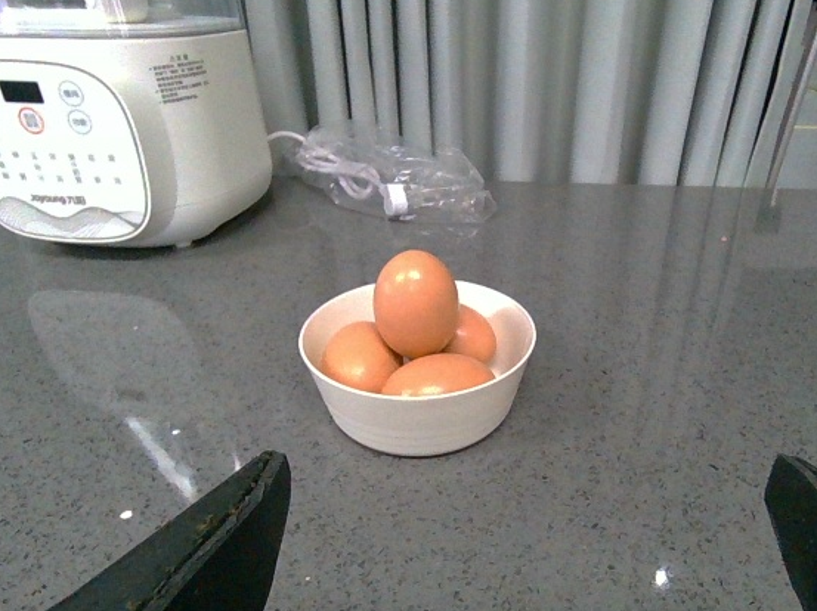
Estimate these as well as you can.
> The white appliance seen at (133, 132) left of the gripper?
Yes.
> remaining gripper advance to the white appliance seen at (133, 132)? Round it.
I'd say 14in.
